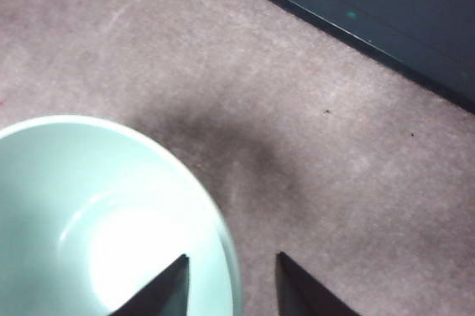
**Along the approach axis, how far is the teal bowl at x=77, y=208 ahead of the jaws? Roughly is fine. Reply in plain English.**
5 cm ahead.

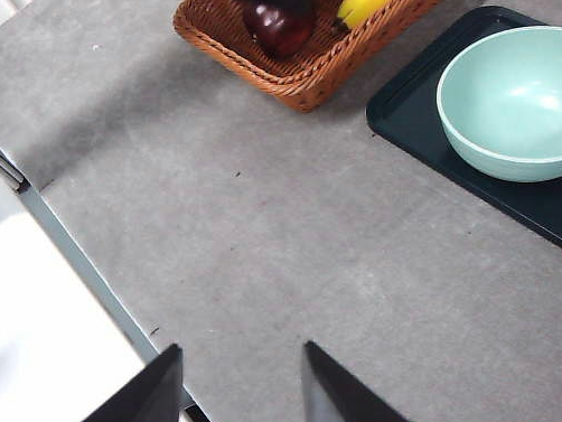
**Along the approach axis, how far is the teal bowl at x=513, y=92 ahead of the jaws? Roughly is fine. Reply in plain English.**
30 cm ahead.

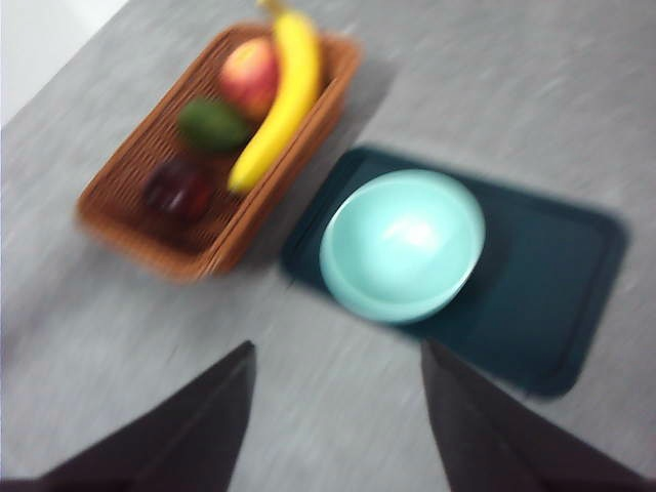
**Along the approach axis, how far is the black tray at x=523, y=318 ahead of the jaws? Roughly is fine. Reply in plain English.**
21 cm ahead.

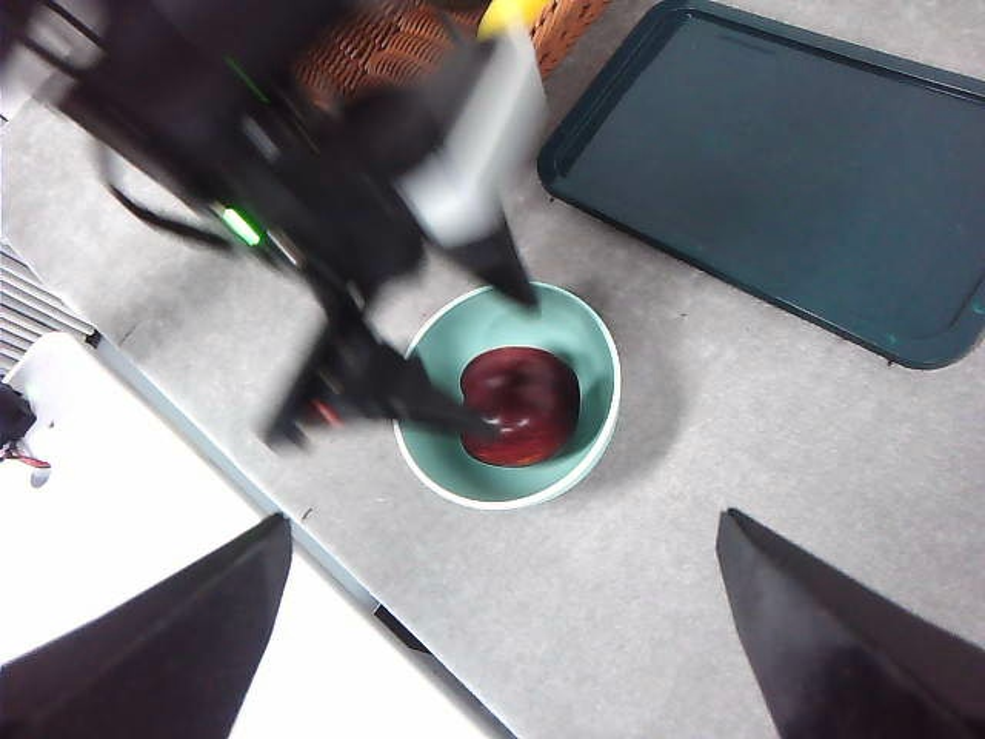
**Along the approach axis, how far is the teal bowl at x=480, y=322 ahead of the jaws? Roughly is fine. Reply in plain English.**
26 cm ahead.

